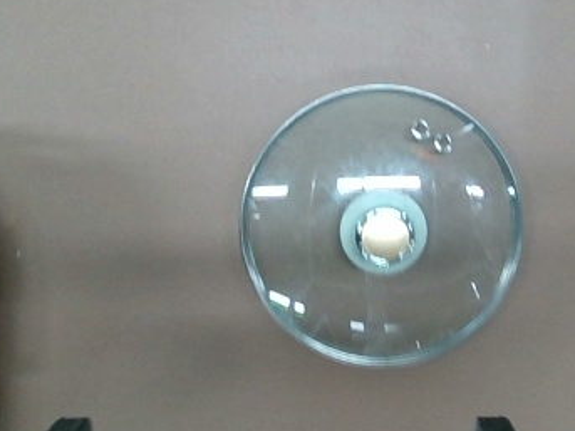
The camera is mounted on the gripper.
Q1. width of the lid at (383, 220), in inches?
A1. Approximately 9.4 in.

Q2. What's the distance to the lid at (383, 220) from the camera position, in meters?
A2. Approximately 0.512 m.

